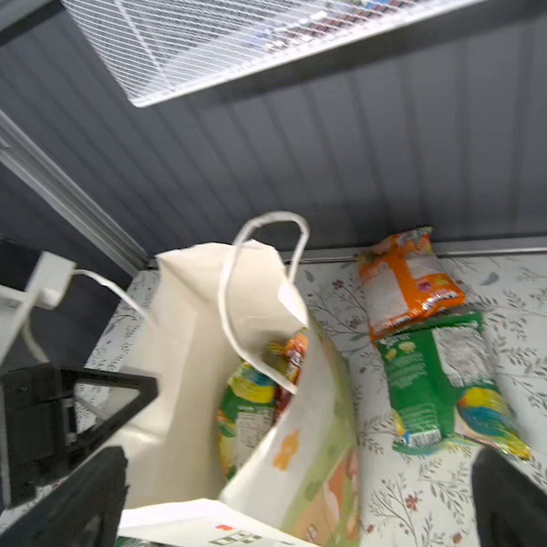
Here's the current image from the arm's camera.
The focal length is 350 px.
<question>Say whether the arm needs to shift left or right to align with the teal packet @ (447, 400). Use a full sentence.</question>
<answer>In this image, the teal packet @ (447, 400) sits on the gripper's right.</answer>
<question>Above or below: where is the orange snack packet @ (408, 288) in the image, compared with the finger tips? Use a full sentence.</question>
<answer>The orange snack packet @ (408, 288) appears above the finger tips in the image.</answer>
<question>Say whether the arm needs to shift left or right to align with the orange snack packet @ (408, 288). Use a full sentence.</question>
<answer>In this image, the orange snack packet @ (408, 288) sits on the gripper's right.</answer>
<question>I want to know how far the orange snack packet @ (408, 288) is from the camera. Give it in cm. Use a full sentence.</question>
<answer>By my estimate, the orange snack packet @ (408, 288) is 47.6 centimetres from the camera.</answer>
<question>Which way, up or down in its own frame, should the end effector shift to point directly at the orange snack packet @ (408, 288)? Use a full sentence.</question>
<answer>In gripper coordinates, pointing straight at the orange snack packet @ (408, 288) requires the gripper to move down.</answer>
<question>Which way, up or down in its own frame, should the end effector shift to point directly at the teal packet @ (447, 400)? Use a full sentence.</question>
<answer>In the gripper frame, pointing straight at the teal packet @ (447, 400) requires the gripper to move down.</answer>
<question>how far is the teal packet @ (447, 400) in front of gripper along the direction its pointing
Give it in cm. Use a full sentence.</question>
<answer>In the gripper's forward direction, the gap from the tips to the teal packet @ (447, 400) measures 20.8 centimetres.</answer>
